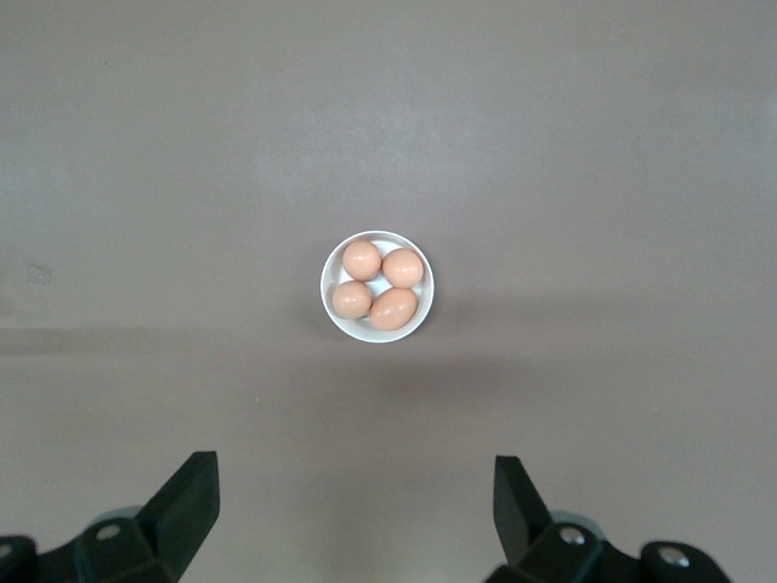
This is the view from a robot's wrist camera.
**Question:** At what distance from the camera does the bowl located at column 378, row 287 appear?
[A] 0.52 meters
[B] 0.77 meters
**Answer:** [A]

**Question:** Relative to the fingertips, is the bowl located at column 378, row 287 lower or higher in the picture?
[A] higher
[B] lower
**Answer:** [A]

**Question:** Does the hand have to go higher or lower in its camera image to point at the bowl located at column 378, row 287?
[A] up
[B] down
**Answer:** [A]

